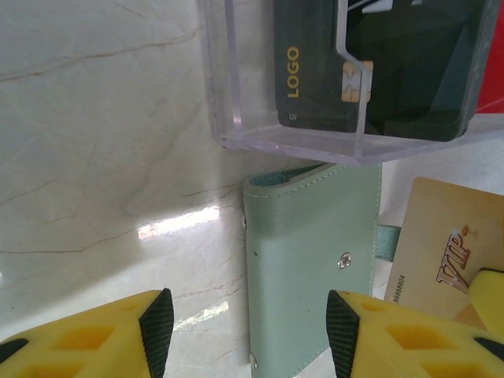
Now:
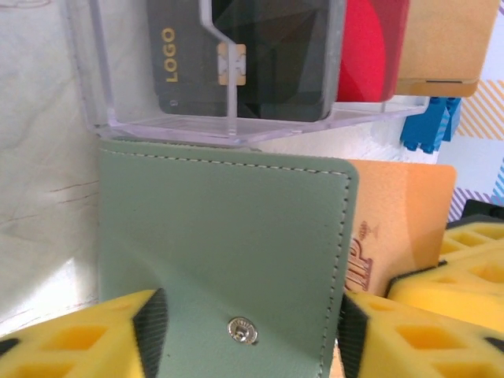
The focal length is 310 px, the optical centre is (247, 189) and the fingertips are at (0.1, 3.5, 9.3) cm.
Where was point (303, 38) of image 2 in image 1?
[443, 54]
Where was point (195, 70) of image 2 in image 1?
[316, 86]
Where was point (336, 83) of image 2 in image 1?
[476, 98]
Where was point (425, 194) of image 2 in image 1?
out of view
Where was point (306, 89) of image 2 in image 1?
[441, 107]
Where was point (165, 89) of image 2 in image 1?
[286, 104]
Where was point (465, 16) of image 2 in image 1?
out of view
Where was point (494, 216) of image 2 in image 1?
out of view
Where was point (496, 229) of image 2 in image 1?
out of view
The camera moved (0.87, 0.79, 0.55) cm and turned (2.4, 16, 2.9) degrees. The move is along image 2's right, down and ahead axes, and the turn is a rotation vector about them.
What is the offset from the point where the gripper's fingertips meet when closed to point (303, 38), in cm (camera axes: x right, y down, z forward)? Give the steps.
In image 1: (443, 54)
Lens distortion: small
Without the rotation = (443, 54) rotated by (-2.4, -16, -2.9) degrees = (330, 77)
Shift in y = 77 - 38 = 39 px
Pixels from centre = 77 - 189 = -112 px
Depth = (focal length × move down - pixels from centre × move ahead) / shift = (310 × 0.79 - (-112) × 0.55) / 39 = (244.9 - (-61.6)) / 39 = 306.5 / 39 = 7.9 cm
Right of the camera = (x - centre x) × depth / focal length = (303 - 247) × 7.9 / 310 = 1.4 cm
Down from the camera = (y - centre y) × depth / focal length = (38 - 189) × 7.9 / 310 = -3.8 cm
From the fingertips = (right, down, depth) - fingertips = (1.4, -3.8, 7.9) - (0.1, 3.5, 9.3) = (1.3, -7.3, -1.4) cm
Between the fingers? no
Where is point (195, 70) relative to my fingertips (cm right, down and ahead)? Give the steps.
In image 1: (316, 86)
Lens distortion: small
Without the rotation = (316, 86) rotated by (-2.4, -16, -2.9) degrees = (223, 101)
Shift in y = 101 - 70 = 31 px
Pixels from centre = 101 - 189 = -88 px
Depth = (focal length × move down - pixels from centre × move ahead) / shift = (310 × 0.79 - (-88) × 0.55) / 31 = (244.9 - (-48.4)) / 31 = 293.3 / 31 = 9.5 cm
Right of the camera = (x - centre x) × depth / focal length = (195 - 247) × 9.5 / 310 = -1.6 cm
Down from the camera = (y - centre y) × depth / focal length = (70 - 189) × 9.5 / 310 = -3.6 cm
From the fingertips = (right, down, depth) - fingertips = (-1.6, -3.6, 9.5) - (0.1, 3.5, 9.3) = (-1.7, -7.1, 0.2) cm
Between the fingers? no
